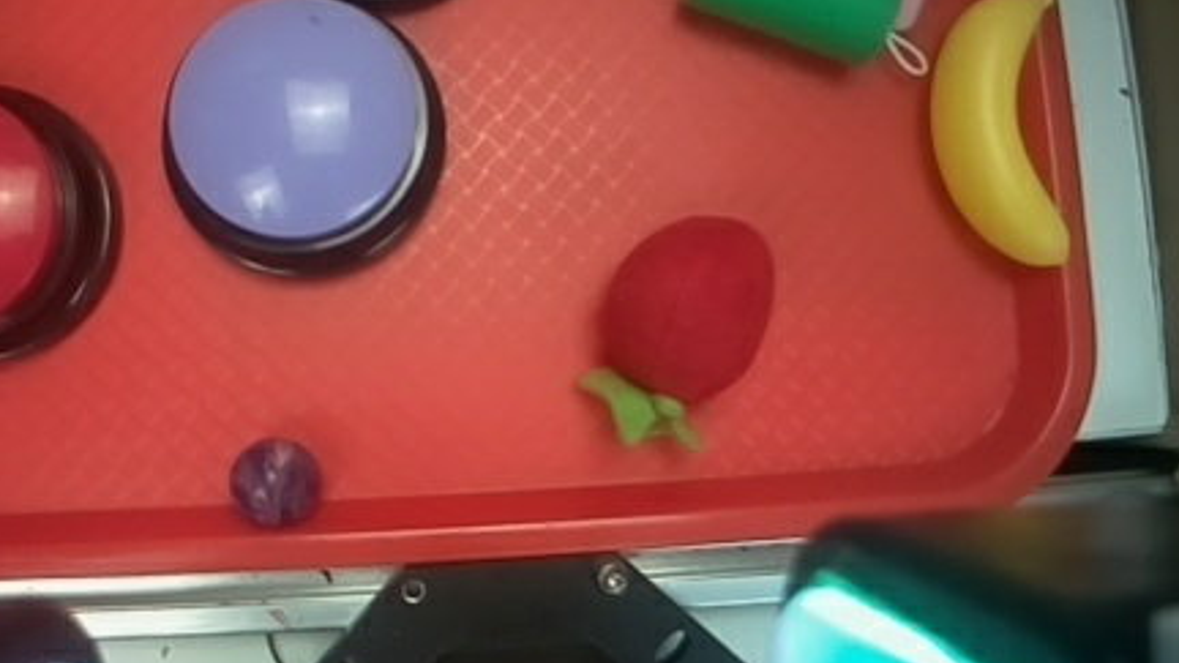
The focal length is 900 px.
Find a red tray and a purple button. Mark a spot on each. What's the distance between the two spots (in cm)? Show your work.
Red tray: at (530, 80), depth ≈ 28.8 cm
Purple button: at (296, 118), depth ≈ 24.9 cm
Difference across the image ≈ 7.2 cm
Depth difference = 28.8 - 24.9 = 3.9 cm
Total distance = sqrt(difference across the image^2 + depth difference^2) = sqrt(7.2^2 + 3.9^2) = 8.2 cm
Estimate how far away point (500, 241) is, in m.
0.286
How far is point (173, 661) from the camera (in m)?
0.279
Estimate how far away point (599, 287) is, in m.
0.286
